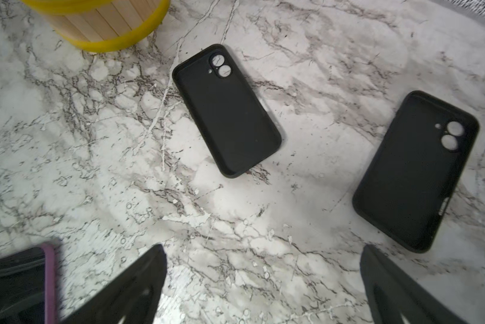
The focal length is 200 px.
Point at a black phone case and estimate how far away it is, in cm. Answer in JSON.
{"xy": [401, 197], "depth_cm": 19.5}
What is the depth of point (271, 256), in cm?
18.9
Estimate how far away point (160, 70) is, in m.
0.258
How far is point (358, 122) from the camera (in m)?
0.227
